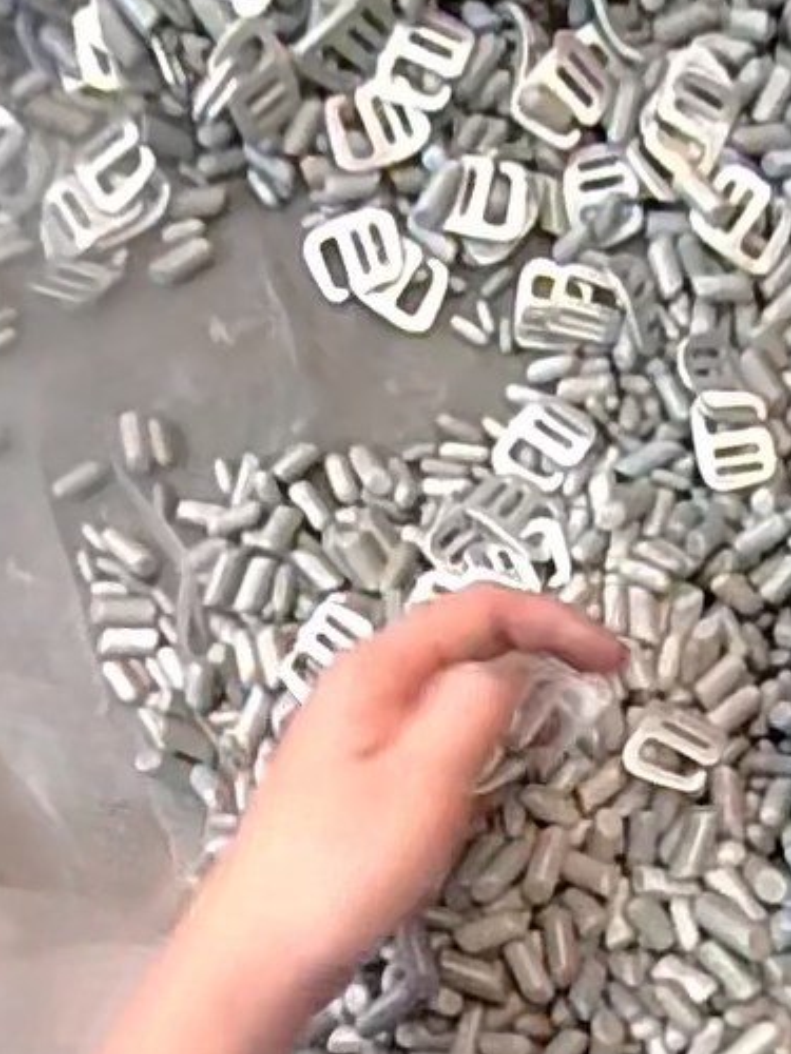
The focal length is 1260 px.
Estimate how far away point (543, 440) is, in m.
0.423
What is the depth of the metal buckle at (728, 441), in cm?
42.1
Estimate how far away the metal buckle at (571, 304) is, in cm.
43.0
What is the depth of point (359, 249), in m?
0.429
